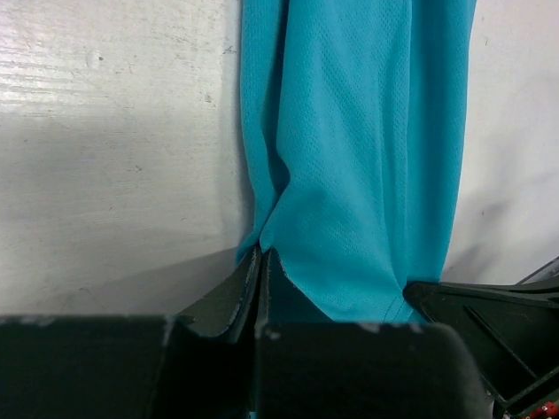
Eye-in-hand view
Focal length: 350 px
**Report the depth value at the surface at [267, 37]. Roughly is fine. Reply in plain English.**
About 135 millimeters from the camera.

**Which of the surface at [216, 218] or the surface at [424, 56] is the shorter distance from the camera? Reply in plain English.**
Going with the surface at [216, 218].

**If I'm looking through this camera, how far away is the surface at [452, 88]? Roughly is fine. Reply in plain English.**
The depth is 189 millimeters.

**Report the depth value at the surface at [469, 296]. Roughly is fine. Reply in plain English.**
Around 213 millimeters.

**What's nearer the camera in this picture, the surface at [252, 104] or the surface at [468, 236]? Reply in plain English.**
the surface at [252, 104]

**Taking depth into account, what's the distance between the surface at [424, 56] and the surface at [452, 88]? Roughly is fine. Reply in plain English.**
About 23 millimeters apart.

